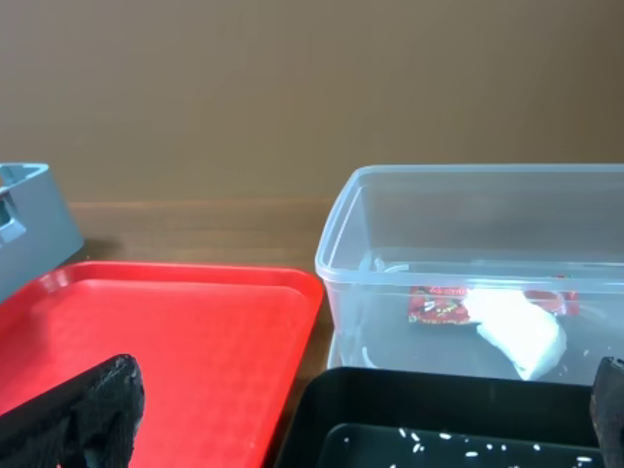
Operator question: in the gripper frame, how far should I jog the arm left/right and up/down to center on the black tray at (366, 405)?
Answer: Left by 0.001m, down by 0.169m.
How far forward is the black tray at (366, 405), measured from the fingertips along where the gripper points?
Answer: Approx. 0.149m.
